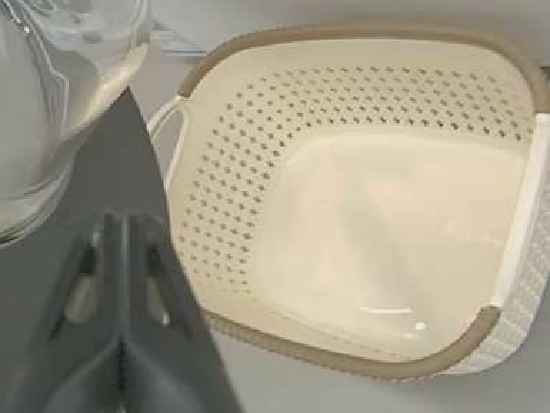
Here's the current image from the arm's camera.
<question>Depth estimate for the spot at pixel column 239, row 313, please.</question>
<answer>Around 563 millimetres</answer>
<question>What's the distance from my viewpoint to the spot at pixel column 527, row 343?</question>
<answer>Around 556 millimetres</answer>
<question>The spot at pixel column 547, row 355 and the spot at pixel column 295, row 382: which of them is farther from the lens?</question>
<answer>The spot at pixel column 295, row 382</answer>
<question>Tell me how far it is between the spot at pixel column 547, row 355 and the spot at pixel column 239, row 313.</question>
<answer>Around 213 millimetres</answer>
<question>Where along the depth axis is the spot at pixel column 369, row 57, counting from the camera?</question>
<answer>Around 565 millimetres</answer>
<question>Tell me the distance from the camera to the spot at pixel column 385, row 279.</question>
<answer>Around 613 millimetres</answer>
